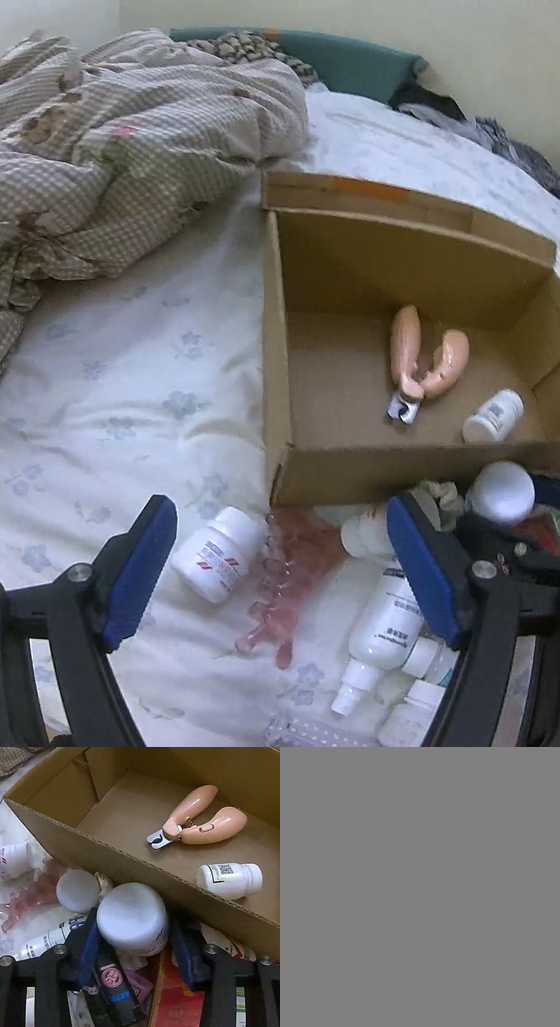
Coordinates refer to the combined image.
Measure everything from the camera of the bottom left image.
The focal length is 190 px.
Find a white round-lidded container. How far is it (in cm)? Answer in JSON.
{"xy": [77, 891], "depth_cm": 13.0}
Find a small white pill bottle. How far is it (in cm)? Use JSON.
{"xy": [230, 881], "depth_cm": 14.3}
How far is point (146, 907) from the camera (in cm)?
9.5
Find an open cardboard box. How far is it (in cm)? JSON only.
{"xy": [59, 831], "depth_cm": 10.7}
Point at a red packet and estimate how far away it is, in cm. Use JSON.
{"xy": [176, 1006], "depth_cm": 10.2}
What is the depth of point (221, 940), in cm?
10.1
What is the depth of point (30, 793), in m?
0.138
